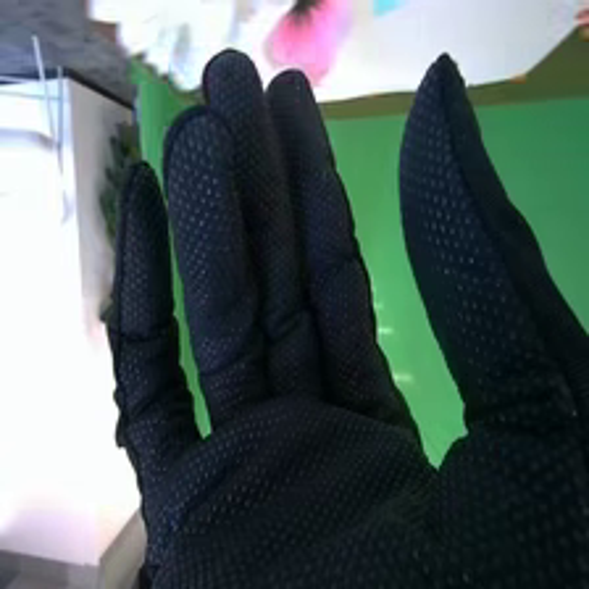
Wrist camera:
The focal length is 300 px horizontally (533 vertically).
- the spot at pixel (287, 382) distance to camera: 9.1 centimetres
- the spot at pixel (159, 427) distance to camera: 10.8 centimetres
